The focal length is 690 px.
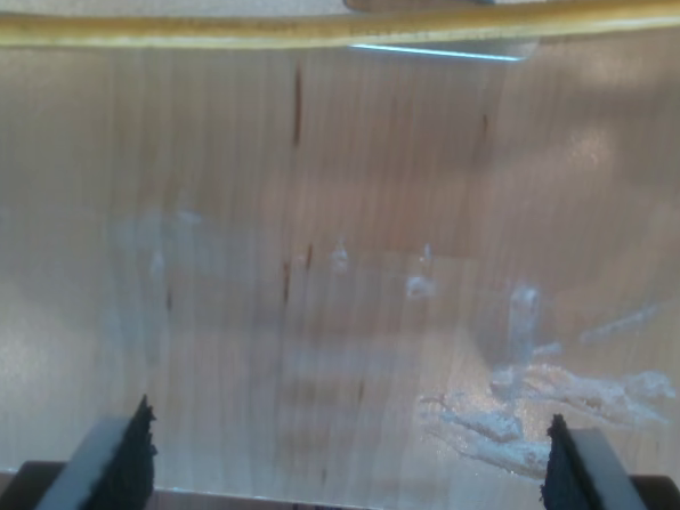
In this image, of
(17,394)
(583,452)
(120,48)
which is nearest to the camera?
(583,452)

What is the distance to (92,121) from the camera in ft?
0.49

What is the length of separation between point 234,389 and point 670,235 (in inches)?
4.16

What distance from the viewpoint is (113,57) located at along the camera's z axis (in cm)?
14.7

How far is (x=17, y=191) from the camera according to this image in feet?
0.51

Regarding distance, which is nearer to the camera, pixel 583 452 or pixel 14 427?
pixel 583 452

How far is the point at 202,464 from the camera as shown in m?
0.17

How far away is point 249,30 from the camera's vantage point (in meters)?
0.14

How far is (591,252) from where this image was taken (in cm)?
15.6

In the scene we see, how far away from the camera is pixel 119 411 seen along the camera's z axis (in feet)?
0.55

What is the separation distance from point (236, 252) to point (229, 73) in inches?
1.54

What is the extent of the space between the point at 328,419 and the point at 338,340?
2.0 centimetres

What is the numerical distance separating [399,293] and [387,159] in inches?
1.22

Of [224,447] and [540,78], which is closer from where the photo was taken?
[540,78]

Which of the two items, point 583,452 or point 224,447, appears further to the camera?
point 224,447

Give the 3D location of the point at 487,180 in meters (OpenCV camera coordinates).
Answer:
(0.033, -0.016, 0.153)

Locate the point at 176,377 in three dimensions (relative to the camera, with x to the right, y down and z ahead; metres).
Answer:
(-0.039, 0.029, 0.165)

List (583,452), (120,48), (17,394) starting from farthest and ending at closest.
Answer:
(17,394), (120,48), (583,452)

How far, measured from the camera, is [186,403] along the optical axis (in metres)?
0.17

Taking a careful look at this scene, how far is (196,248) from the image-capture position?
0.517 feet

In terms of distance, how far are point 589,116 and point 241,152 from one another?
0.07m

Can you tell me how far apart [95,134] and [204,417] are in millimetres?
70

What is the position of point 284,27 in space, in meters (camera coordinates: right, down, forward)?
(-0.011, -0.046, 0.142)
